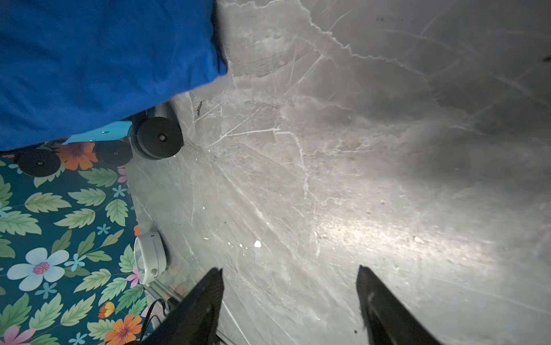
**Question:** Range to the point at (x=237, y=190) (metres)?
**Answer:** 0.252 m

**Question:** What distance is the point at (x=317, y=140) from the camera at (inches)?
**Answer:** 6.8 in

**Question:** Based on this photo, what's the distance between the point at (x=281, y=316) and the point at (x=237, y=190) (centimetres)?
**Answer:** 16.1 cm

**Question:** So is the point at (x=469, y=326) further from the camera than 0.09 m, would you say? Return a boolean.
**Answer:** True

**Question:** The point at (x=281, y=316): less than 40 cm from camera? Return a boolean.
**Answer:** True

